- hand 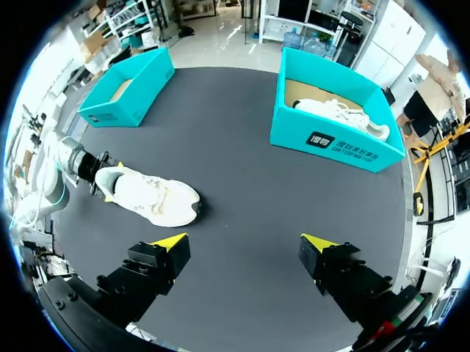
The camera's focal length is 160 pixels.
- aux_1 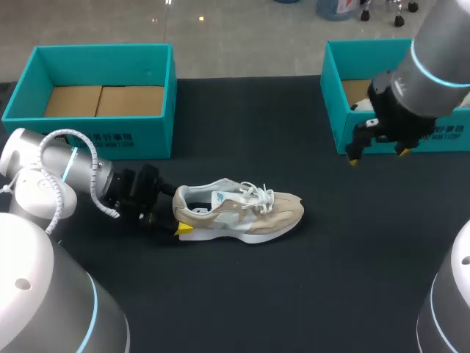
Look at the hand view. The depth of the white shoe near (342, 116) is 30.5 cm.
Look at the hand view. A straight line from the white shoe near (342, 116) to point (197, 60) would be 227.5 cm long.
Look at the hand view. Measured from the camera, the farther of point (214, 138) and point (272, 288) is point (214, 138).
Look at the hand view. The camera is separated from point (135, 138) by 39.4 cm.
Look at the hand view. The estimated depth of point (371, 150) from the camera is 27.5 cm.
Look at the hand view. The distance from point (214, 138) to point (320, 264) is 37.2 cm.
